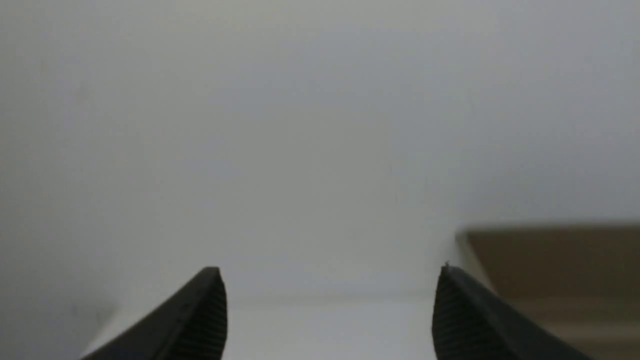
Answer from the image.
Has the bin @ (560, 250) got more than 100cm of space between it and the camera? no
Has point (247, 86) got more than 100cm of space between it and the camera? no
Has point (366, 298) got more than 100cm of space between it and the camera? no
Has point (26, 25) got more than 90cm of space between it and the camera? no
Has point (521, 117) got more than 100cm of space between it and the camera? no
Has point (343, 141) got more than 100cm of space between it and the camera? no
